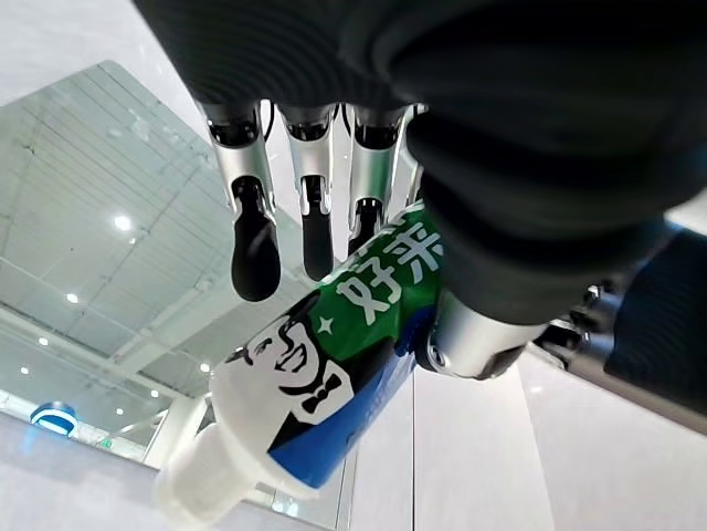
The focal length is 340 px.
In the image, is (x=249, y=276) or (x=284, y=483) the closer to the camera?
(x=284, y=483)

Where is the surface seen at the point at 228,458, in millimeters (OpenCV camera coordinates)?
(-29, 37, 74)

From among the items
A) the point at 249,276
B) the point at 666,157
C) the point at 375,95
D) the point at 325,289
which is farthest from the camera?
the point at 249,276

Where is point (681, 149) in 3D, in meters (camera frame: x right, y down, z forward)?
(0.043, -0.018, 0.045)

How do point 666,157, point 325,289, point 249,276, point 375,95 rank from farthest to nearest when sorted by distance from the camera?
point 249,276
point 325,289
point 375,95
point 666,157

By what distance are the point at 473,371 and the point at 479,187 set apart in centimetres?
5.3

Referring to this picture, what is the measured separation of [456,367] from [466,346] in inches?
0.42

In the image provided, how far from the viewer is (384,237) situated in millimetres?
104

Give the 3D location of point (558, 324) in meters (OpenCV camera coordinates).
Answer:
(0.081, 0.015, 0.141)

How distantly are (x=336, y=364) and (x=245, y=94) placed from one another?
0.205ft

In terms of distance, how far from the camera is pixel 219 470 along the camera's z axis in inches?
2.94

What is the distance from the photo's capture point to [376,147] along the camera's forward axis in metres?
0.130

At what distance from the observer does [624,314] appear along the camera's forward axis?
0.424 feet

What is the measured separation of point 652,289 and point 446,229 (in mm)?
111

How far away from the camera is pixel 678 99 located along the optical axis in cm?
4.1

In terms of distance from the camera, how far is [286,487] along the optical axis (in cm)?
7.1

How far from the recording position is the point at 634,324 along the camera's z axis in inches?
4.99

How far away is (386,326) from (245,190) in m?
0.082

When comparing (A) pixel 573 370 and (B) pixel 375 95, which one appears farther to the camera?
(A) pixel 573 370

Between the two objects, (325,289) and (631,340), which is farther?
(631,340)

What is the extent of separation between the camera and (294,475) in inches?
2.75

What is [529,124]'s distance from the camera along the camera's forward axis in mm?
46
